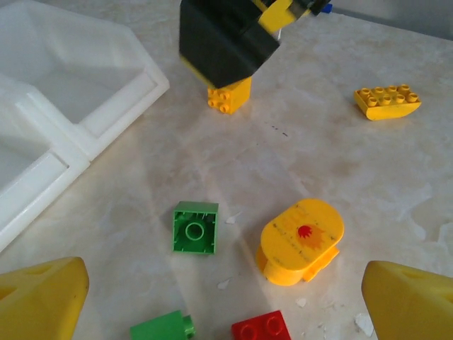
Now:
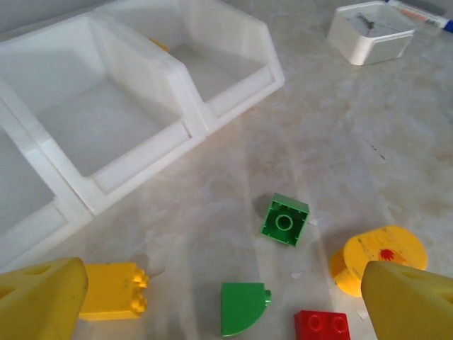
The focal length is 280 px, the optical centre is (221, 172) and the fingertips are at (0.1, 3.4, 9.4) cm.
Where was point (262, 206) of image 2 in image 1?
[170, 220]
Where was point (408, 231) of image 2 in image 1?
[320, 201]
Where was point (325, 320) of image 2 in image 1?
[258, 326]
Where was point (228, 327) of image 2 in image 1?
out of view
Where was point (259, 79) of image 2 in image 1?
[138, 87]
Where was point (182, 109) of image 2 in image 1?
[48, 138]
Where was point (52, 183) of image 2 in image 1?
out of view
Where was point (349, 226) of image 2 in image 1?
[267, 213]
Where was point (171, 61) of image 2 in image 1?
[18, 86]
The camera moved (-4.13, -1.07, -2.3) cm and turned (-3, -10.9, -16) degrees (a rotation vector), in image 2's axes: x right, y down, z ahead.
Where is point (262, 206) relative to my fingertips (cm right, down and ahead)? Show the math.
Match in image 1: (170, 220)
Lens distortion: small
With the camera's turn undone = (170, 220) rotated by (3, 10.9, 16) degrees = (214, 196)
Parallax in x = 214 - 262 = -48 px
Pixels from centre = 214 - 221 = -7 px
Depth = (focal length × move right - pixels from centre × move ahead) / parallax = (280 × (-4.13) - (-7) × (-2.3)) / (-48) = (-1156.4 - 16.1) / (-48) = -1172.5 / (-48) = 24.4 cm
Right of the camera = (x - centre x) × depth / focal length = (262 - 221) × 24.4 / 280 = 3.6 cm
Down from the camera = (y - centre y) × depth / focal length = (206 - 172) × 24.4 / 280 = 3.0 cm
From the fingertips = (right, down, depth) - fingertips = (3.6, 3.0, 24.4) - (0.1, 3.4, 9.4) = (3.5, -0.4, 15.0) cm
Is that point where the fingertips would close? no
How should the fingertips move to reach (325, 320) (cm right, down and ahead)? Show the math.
Match in image 1: (258, 326)
Lens distortion: small
With the camera's turn undone = (258, 326) rotated by (3, 10.9, 16) degrees = (269, 323)
Parallax in x = 269 - 325 = -56 px
Pixels from centre = 269 - 221 = 48 px
Depth = (focal length × move right - pixels from centre × move ahead) / parallax = (280 × (-4.13) - 48 × (-2.3)) / (-56) = (-1156.4 - (-110.4)) / (-56) = -1046 / (-56) = 18.7 cm
Right of the camera ≈ 7.0 cm
Down from the camera ≈ 10.0 cm
From the fingertips = (right, down, depth) - fingertips = (7.0, 10.0, 18.7) - (0.1, 3.4, 9.4) = (6.9, 6.6, 9.3) cm
Is that point where the fingertips would close? no
